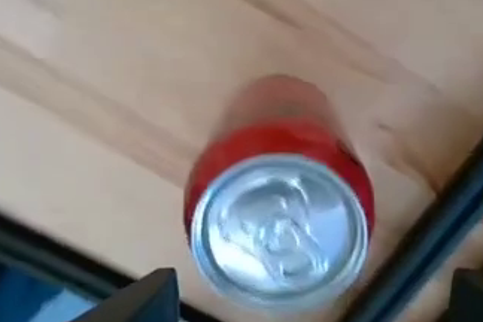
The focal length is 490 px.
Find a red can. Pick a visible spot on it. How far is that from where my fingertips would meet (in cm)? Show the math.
Where the fingertips would meet: at (324, 289), depth: about 10.9 cm
Red can: at (279, 230), depth: about 16.0 cm
Forward = object depth - fingertip depth = 16.0 - 10.9 = 5.1 cm
Right of the fingertips: about -1.0 cm
Down from the fingertips: about -1.1 cm
Total distance = sqrt(forward^2 + right^2 + down^2) = sqrt(5.1^2 + (-1.0)^2 + (-1.1)^2) = 5.3 cm
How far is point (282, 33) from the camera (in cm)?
24.9
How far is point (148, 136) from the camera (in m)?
0.28
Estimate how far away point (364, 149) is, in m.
0.27
